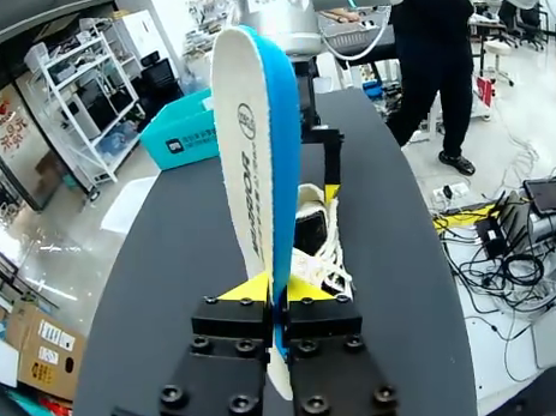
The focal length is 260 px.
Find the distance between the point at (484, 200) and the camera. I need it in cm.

109.2cm

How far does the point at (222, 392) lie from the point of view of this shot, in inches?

2.1in

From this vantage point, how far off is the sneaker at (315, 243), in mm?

308mm

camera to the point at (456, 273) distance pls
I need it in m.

0.853m

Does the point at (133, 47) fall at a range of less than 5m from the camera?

Yes

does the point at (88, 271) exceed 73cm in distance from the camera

Yes

